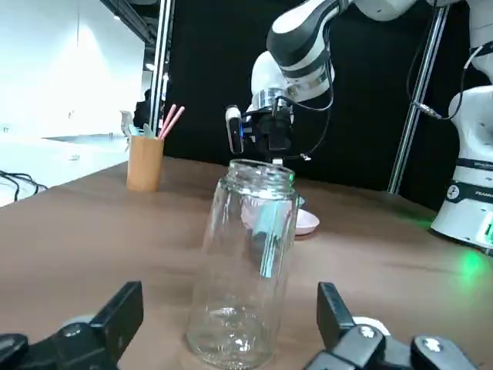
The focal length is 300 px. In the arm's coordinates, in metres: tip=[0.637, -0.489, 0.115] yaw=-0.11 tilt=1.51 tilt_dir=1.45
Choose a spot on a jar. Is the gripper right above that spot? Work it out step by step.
Jar: pixel (246, 301)
Where the gripper would land: below the picture
Gap right in the picture ≈ 0.014 m
Gap up in the picture ≈ 0.089 m
Picture right, in the arm's axes = (cos(yaw), sin(yaw)) = (cos(-0.11), sin(-0.11)) = (0.994, -0.110)
Picture up, in the arm's axes = (-sin(yaw), cos(yaw)) = (0.110, 0.994)
Move = gap right × picture right + gap up × picture up = 0.014 × (0.994, -0.110) + 0.089 × (0.110, 0.994) = (0.024, 0.087) m
Target = tip + move = (0.637, -0.489) + (0.024, 0.087) = (0.661, -0.402) m
Distance to move = √(0.024² + 0.087²) = 0.090 m
Lined up (within 0.02 m)? 0.090 ≥ 0.02, so no
